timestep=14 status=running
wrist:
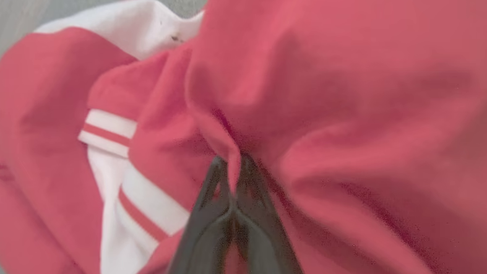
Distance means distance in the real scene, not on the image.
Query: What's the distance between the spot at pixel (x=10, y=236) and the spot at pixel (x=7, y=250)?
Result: 0.5 cm
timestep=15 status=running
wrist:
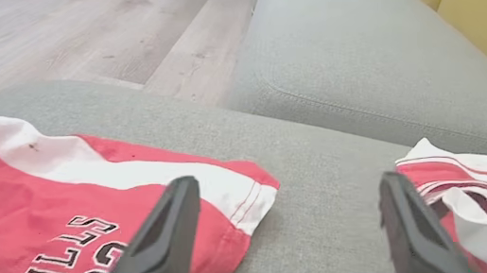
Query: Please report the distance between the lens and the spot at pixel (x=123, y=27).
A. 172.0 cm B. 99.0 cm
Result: A
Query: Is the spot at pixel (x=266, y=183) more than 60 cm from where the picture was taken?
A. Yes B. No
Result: B
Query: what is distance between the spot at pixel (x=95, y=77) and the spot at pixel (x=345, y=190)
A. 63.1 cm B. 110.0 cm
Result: B
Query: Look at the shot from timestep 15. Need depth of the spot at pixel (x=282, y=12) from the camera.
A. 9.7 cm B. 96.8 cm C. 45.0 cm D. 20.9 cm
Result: B
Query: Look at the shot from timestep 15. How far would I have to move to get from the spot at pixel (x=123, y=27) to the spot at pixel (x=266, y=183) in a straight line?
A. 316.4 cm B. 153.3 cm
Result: B
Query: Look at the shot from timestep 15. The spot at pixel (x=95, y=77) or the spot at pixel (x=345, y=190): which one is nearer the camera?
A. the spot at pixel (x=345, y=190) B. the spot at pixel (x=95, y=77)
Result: A
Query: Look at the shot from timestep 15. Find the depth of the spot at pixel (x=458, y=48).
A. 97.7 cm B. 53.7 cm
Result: A
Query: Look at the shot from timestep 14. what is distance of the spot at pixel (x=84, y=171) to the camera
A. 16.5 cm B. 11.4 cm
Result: B
